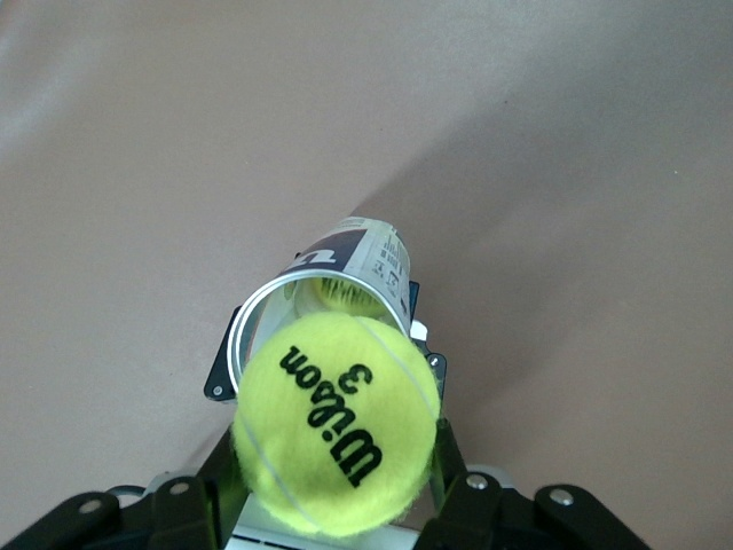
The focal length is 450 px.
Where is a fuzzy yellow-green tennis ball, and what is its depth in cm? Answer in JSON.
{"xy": [339, 406], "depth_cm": 12.7}
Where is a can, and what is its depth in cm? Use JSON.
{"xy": [362, 252], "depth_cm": 21.6}
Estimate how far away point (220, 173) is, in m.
0.37
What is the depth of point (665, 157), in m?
0.34
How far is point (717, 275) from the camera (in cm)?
35.5
